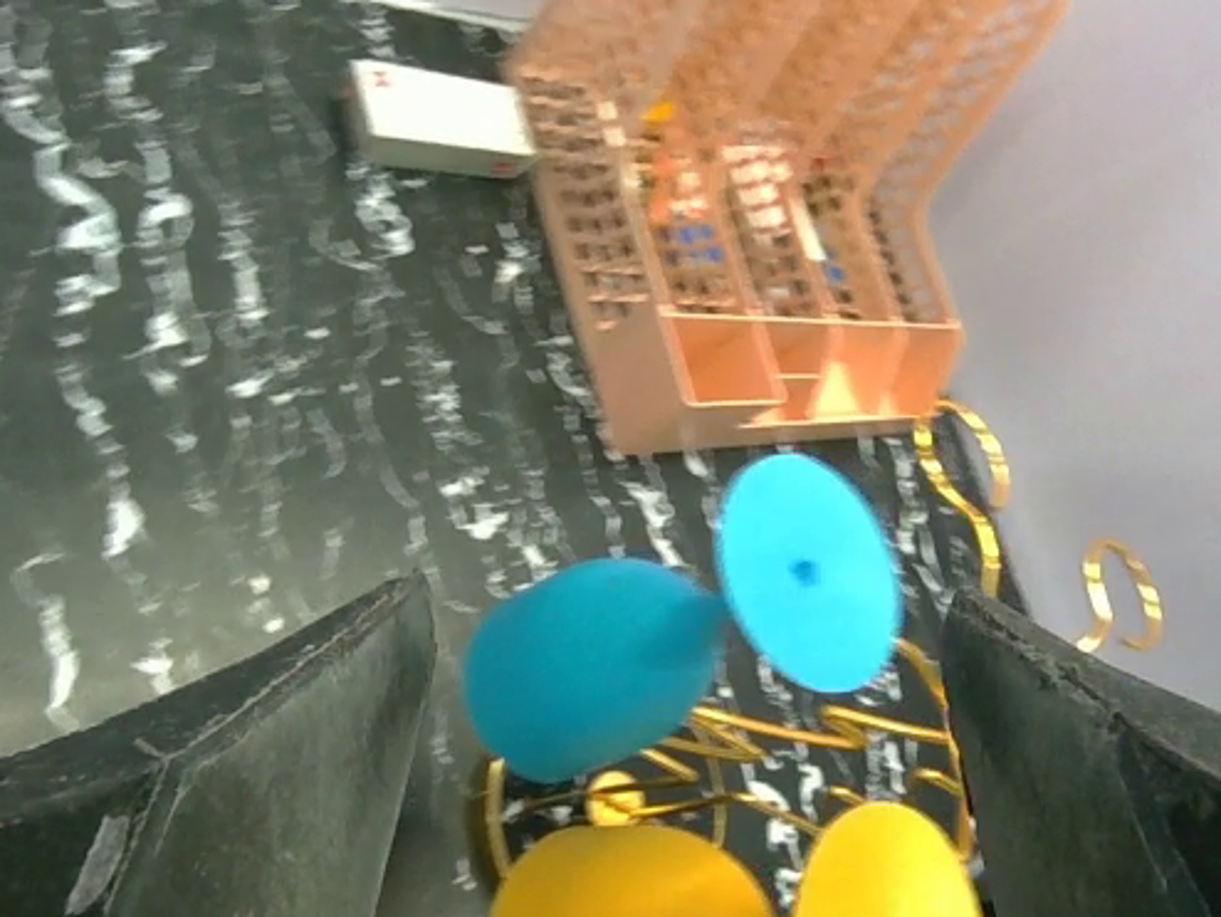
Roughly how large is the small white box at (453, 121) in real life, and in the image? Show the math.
True size ≈ 11.8 cm
Edges: (347, 110), (526, 130)
Size in the image = √((526 − 347)² + (130 − 110)²) = 180 px
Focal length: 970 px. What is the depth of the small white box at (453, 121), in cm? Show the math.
Distance = focal length × true size / size in the image = 970 × 11.8 / 180 = 63.6 cm
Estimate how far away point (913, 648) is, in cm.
75.8
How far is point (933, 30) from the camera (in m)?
0.718
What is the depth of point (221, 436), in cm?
50.2
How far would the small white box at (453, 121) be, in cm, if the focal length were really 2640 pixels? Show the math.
Distance = focal length × true size / size in the image = 2640 × 11.8 / 180 = 173.1 cm
